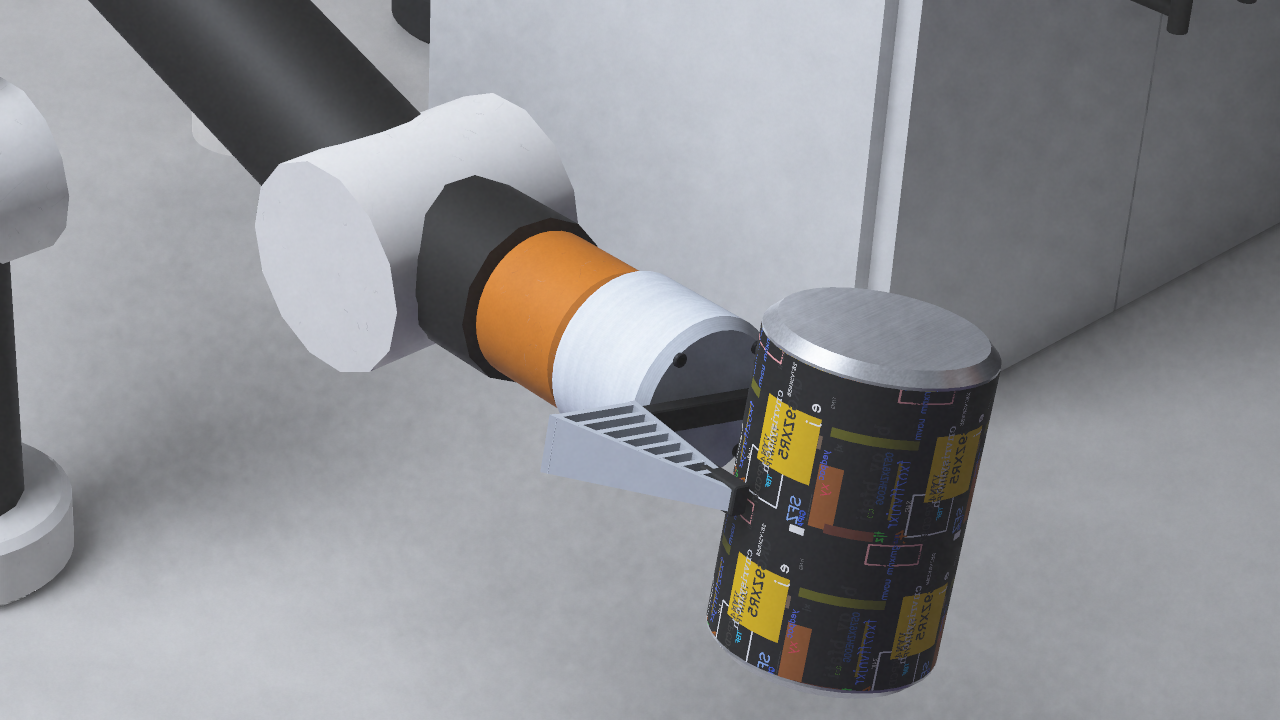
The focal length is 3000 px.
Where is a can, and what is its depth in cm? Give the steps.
Position in the image: (852, 490)
Edge pixels: (811, 693), (891, 293)
Size in the image = sqrt((891 - 811)^2 + (693 - 293)^2) = 408 px
True size: about 12.7 cm
Distance = focal length * true size / size in the image = 3000 * 12.7 / 408 = 93.4 cm
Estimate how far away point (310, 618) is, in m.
1.39
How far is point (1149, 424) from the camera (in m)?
1.57
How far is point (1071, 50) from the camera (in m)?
1.52
